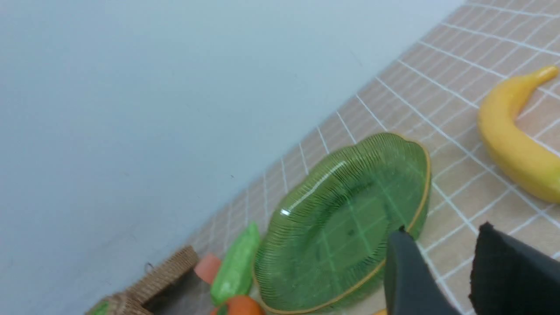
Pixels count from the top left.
the plate located at column 345, row 223 vs the banana located at column 512, row 139, which is further away The plate, by depth.
What is the distance between the camera and the point at column 314, row 254, in centimetres? It's about 49.9 cm away.
Which is the closer of the two, the point at column 118, row 301 or the point at column 77, row 32? I'd say the point at column 118, row 301.
What's the length of the vector from the point at column 118, row 301 to the point at column 261, row 297, in centimetres? roughly 19.5 cm
